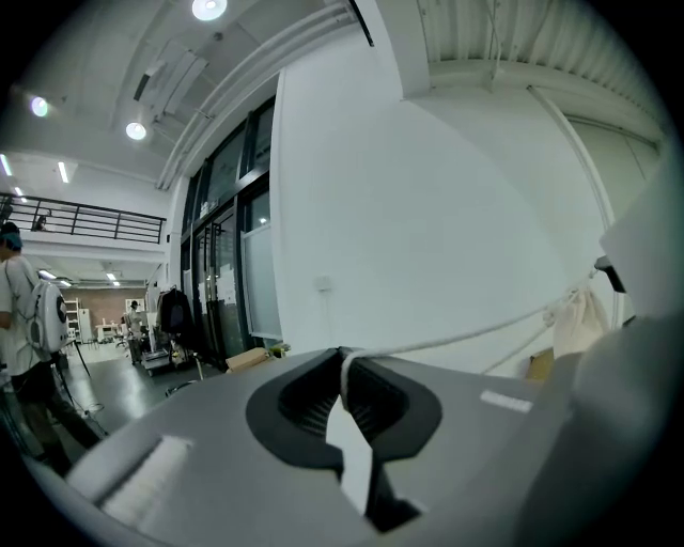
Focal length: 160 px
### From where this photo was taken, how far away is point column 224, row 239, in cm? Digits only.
212.0

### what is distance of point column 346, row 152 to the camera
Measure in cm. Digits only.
94.7

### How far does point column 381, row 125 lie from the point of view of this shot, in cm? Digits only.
84.8

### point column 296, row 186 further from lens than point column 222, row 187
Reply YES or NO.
NO

